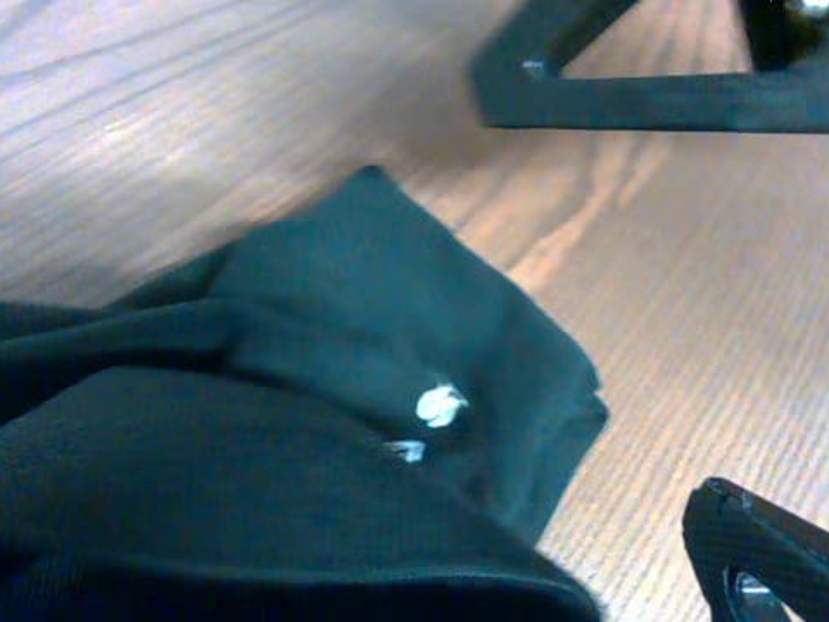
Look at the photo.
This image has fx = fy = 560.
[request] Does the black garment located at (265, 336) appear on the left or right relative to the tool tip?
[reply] The lateral correction needed for the black garment is to the left.
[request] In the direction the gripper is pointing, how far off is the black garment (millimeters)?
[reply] In the gripper's forward direction, the gap from the tips to the black garment measures 104 mm.
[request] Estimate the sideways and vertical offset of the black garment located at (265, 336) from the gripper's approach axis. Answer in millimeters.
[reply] The in-plane displacement from the gripper axis to the black garment located at (265, 336) amounts to 56 mm to the left and 23 mm down.
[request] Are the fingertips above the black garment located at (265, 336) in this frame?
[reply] No.
